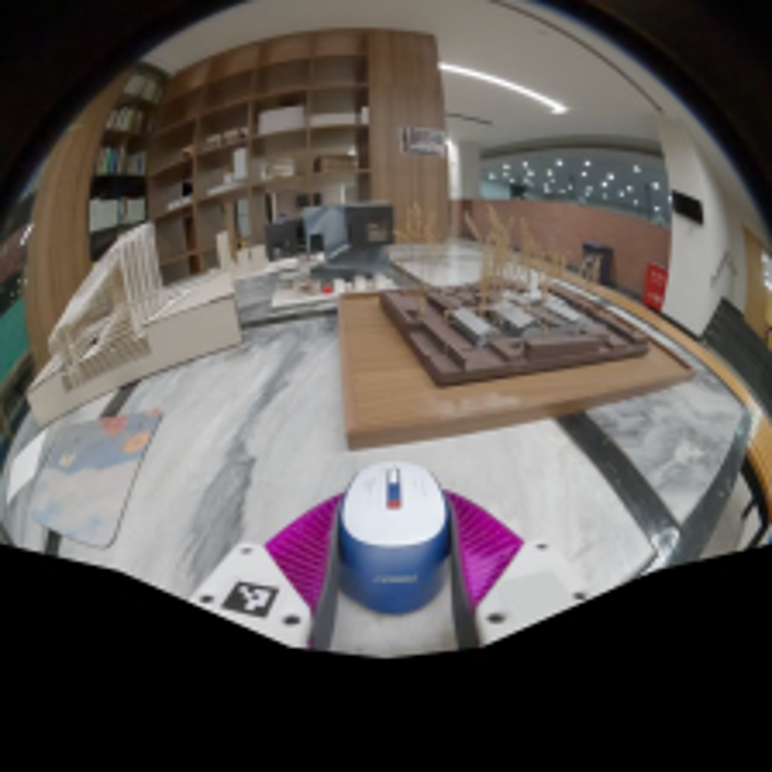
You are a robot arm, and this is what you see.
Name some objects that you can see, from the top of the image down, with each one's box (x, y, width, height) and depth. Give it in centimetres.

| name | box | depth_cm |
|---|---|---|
| black computer monitor | [345, 203, 48, 45] | 56.2 |
| brown architectural model | [379, 210, 269, 176] | 36.8 |
| black computer monitor | [265, 217, 42, 41] | 63.2 |
| wooden board | [338, 293, 355, 155] | 30.1 |

